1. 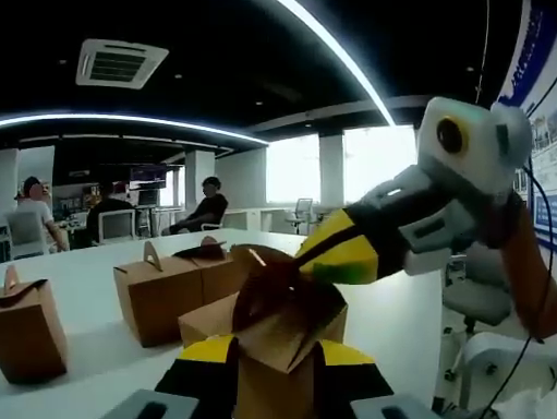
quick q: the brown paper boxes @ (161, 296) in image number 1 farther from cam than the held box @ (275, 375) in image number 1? Yes.
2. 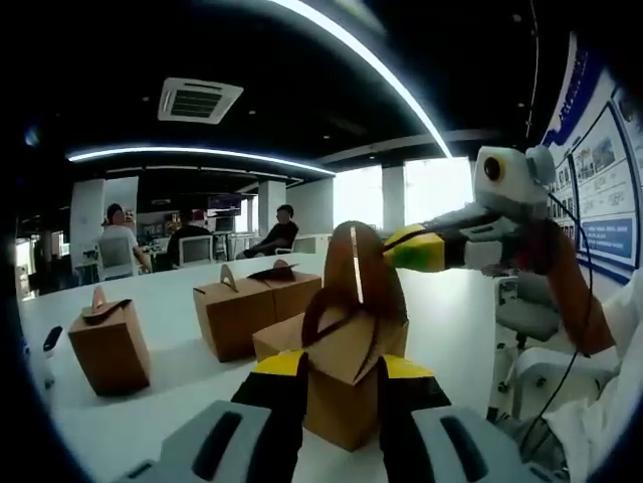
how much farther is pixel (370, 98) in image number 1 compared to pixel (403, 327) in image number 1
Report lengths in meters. 3.300 m.
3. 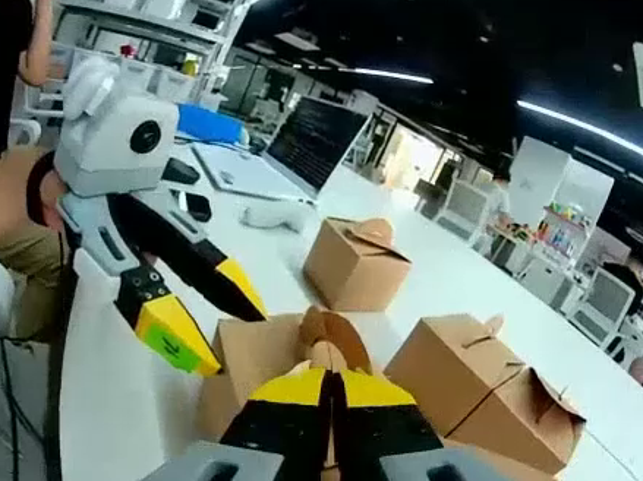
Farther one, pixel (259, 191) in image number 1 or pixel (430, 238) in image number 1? Pixel (259, 191) in image number 1.
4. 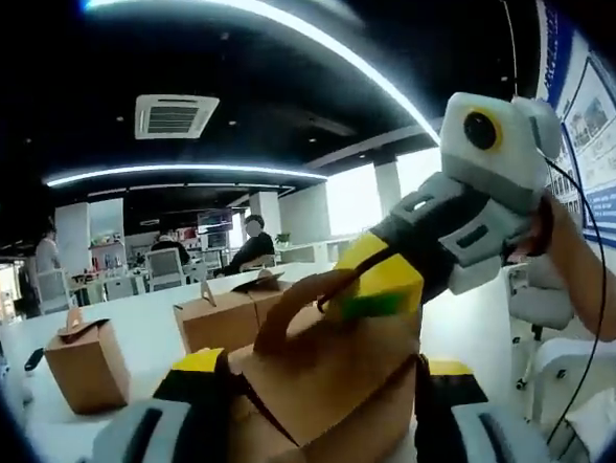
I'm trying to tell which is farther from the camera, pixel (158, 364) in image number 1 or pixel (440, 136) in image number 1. Pixel (158, 364) in image number 1.
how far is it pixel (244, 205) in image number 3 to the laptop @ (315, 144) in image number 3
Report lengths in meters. 0.315 m.
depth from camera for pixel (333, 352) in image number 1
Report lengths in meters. 0.088 m.
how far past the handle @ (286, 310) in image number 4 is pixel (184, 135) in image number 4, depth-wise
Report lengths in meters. 2.182 m.
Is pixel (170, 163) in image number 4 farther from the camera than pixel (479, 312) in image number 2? Yes.
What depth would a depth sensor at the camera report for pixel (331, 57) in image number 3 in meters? 4.731 m.
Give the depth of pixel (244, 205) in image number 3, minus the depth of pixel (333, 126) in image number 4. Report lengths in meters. -2.788 m.
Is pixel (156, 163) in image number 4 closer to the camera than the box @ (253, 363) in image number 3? No.
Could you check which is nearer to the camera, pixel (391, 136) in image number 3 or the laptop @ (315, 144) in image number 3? The laptop @ (315, 144) in image number 3.
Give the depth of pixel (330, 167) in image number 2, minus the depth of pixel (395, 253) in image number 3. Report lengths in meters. 4.865 m.
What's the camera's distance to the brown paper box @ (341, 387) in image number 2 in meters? 0.105 m.
